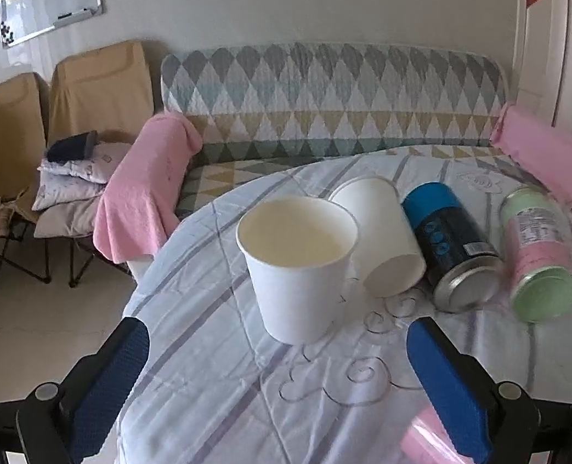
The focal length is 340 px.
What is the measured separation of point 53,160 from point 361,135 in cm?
122.5

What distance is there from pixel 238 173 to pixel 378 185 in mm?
979

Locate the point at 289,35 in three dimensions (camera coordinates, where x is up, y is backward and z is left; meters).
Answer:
(0.841, -1.276, -0.022)

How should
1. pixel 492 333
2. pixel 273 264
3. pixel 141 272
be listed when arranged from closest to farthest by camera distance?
pixel 273 264 → pixel 492 333 → pixel 141 272

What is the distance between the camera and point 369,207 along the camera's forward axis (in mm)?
273

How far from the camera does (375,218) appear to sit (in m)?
0.27

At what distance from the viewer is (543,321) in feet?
0.74

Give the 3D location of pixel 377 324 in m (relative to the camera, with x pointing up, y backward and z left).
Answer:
(-0.071, -0.248, -0.071)

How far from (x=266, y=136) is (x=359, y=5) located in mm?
742

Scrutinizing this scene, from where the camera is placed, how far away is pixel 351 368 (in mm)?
218

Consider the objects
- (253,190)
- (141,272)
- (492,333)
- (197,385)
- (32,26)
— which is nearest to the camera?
(197,385)

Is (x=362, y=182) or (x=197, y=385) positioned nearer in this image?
(x=197, y=385)

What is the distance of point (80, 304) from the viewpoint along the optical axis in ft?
3.87

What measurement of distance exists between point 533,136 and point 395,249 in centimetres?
141.9

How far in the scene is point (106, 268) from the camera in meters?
1.35

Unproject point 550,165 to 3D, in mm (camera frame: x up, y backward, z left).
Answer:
(266, -1056, -1096)

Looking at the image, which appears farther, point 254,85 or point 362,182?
point 254,85

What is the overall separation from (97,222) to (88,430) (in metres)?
0.84

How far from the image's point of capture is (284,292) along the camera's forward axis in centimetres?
19.5

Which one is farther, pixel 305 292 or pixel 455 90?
pixel 455 90

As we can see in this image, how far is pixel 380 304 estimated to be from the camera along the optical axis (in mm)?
263

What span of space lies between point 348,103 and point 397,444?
129.3 cm

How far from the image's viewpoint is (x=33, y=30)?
3.358 ft
